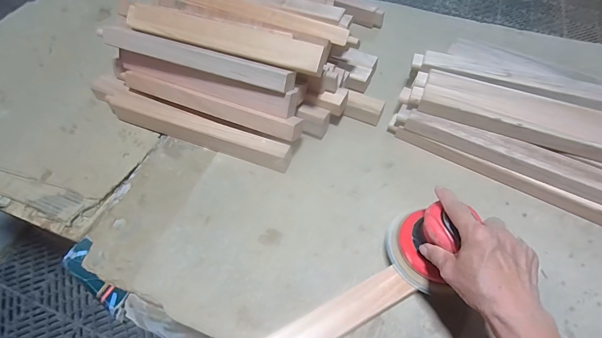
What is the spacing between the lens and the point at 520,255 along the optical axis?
0.323 m

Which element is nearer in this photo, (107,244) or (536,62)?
(107,244)

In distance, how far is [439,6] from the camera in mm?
2123

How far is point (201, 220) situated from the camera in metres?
0.501

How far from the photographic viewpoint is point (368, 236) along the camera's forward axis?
0.484 meters

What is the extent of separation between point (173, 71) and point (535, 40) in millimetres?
763

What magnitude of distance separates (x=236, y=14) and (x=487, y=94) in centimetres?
43.9

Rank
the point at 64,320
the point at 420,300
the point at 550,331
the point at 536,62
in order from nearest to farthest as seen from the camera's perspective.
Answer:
the point at 550,331
the point at 420,300
the point at 536,62
the point at 64,320

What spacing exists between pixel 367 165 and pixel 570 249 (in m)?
0.308

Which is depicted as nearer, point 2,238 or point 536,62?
point 536,62

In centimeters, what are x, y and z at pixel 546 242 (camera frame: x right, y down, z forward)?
(35.1, 10.6, 48.2)

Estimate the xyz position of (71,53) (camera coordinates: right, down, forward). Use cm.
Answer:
(-50.8, -25.6, 74.5)

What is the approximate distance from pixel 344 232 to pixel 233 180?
0.641 ft

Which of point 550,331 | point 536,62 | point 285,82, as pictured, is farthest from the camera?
point 536,62

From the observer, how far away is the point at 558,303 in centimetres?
43.4

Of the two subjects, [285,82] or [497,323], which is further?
[285,82]

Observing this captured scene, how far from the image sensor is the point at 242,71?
514 mm

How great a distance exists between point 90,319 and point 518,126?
134.3 centimetres

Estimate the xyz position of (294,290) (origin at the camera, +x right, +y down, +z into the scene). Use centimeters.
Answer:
(-0.9, 16.1, 44.5)

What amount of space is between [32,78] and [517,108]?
2.934 ft

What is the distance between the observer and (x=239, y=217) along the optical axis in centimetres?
50.4

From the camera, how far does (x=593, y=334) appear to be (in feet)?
1.360

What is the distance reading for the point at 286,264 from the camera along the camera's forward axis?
0.464m
